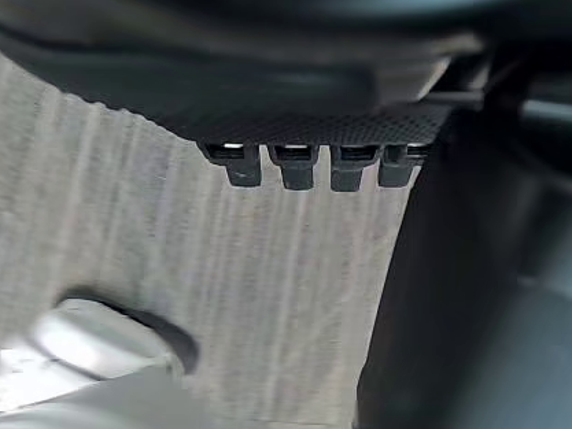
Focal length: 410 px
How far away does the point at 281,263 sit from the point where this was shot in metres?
Its depth is about 0.634 m.

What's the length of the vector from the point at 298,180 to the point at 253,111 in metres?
Roughly 0.072 m in a straight line.

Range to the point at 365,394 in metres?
It's roughly 0.064 m from the lens.

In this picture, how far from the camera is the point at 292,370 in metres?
That's 0.612 m.

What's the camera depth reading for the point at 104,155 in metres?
Roughly 0.573 m.

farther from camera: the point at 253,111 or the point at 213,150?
The point at 213,150 is further.

